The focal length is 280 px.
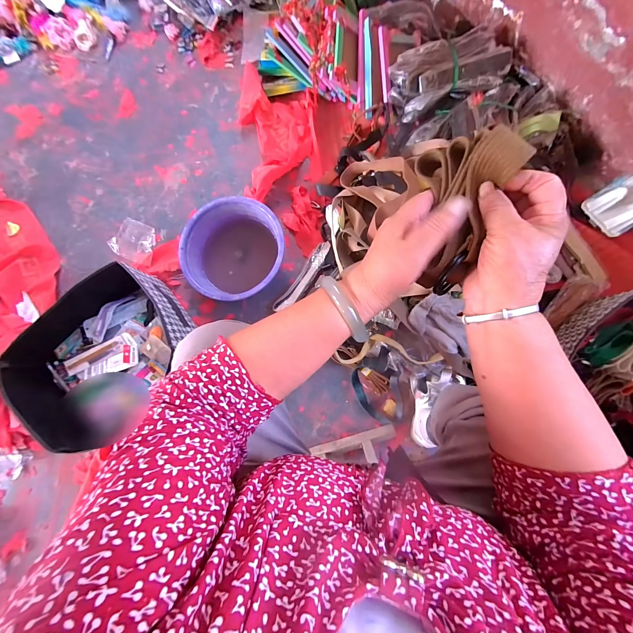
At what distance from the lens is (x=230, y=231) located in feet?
2.690

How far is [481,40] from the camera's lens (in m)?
0.718

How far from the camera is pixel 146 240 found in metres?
0.883

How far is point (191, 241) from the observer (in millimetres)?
783

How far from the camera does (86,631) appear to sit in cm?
12.4

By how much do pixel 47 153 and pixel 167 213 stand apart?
522 millimetres

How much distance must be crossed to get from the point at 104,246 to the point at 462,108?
116.1 centimetres

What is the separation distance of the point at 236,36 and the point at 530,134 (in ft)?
3.429

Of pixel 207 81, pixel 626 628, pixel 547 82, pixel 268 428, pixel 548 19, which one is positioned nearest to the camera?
pixel 626 628

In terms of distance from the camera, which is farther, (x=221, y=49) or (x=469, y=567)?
(x=221, y=49)

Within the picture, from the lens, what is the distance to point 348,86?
77.2 centimetres

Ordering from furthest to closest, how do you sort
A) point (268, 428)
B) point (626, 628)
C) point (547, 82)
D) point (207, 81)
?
1. point (207, 81)
2. point (547, 82)
3. point (268, 428)
4. point (626, 628)

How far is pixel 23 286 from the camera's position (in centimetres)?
89.5

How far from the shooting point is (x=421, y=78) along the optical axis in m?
0.728

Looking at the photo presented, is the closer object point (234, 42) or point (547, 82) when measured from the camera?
point (547, 82)

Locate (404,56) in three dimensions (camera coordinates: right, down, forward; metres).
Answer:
(0.235, -0.691, 0.738)

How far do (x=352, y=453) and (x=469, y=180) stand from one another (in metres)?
0.685

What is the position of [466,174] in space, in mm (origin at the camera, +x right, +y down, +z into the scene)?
(134, -127, 249)

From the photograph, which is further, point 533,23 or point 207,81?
point 207,81

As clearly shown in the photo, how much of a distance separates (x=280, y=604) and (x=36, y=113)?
163.5 cm

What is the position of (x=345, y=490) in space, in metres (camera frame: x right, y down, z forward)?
(0.028, 0.168, 0.267)

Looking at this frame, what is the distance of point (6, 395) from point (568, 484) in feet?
3.529

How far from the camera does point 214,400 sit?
25.0cm
